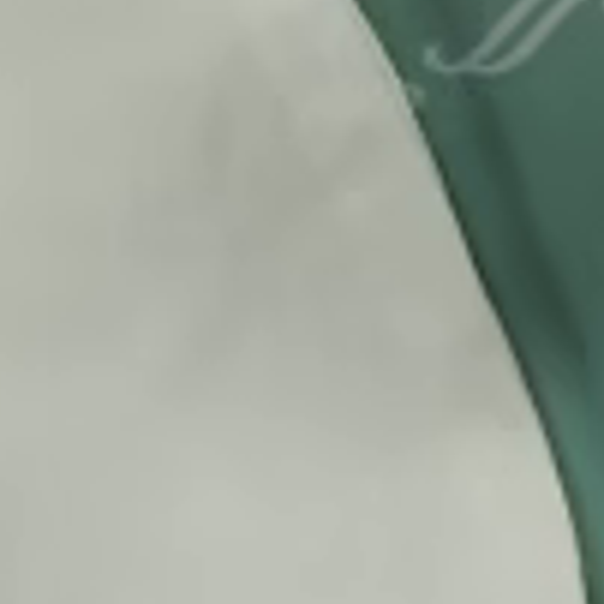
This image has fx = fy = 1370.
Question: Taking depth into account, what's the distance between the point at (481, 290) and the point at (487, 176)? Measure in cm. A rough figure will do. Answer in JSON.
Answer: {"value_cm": 2}

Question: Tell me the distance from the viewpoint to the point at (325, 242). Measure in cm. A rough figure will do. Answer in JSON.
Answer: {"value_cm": 25}

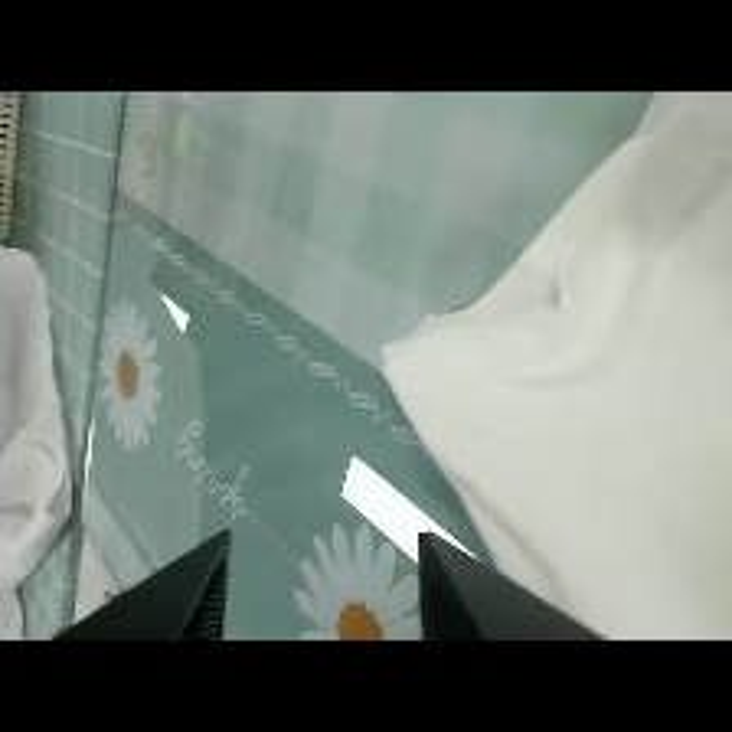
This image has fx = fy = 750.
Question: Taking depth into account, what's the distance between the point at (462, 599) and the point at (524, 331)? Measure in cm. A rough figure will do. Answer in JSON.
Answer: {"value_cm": 14}

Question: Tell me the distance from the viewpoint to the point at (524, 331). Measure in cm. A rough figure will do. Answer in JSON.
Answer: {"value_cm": 27}

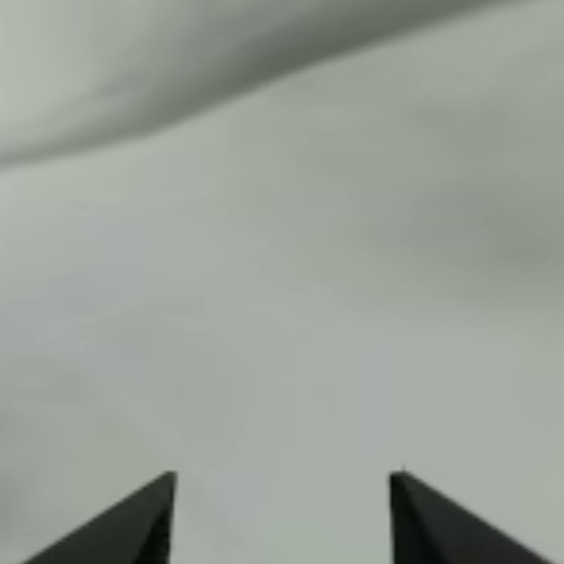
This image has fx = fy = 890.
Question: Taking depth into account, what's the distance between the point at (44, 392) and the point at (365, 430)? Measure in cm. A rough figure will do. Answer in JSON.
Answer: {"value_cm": 15}

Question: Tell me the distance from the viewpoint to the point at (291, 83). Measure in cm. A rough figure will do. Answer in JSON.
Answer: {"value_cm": 24}

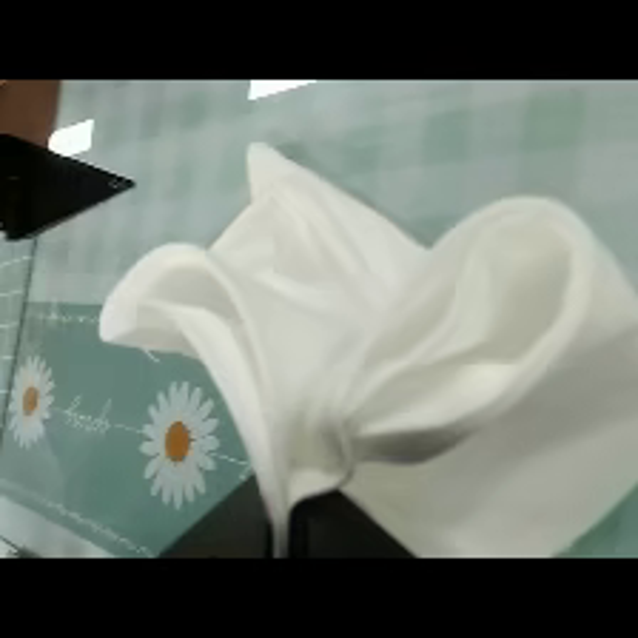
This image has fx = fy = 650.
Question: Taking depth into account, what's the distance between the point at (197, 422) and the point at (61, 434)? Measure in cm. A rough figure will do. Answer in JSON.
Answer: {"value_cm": 25}

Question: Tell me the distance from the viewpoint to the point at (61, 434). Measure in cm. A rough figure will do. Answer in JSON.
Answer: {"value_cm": 79}

